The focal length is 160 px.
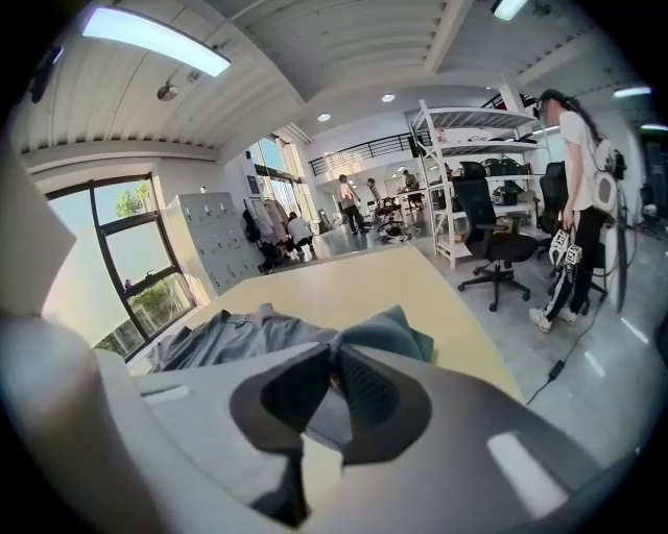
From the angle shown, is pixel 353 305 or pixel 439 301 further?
pixel 353 305

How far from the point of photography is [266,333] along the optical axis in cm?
32.3

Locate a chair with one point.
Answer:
(492, 245)

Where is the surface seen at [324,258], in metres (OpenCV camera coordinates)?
(-0.199, -0.181, 2.848)

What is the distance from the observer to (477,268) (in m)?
1.385

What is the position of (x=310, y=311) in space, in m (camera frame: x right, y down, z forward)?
(-0.063, 0.112, 0.395)

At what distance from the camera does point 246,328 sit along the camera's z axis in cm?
37.8

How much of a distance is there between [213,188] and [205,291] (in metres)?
1.821

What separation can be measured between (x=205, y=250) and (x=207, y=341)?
1857mm

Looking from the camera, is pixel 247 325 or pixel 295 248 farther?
pixel 295 248

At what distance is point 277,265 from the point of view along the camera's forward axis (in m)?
3.302

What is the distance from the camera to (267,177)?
4104 mm

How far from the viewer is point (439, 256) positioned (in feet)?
6.799

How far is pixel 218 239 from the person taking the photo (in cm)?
185.8

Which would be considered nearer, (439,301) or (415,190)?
(439,301)

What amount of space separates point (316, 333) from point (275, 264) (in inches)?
127.37

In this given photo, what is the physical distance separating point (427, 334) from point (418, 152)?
247.9 cm

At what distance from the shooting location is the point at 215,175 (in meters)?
2.217
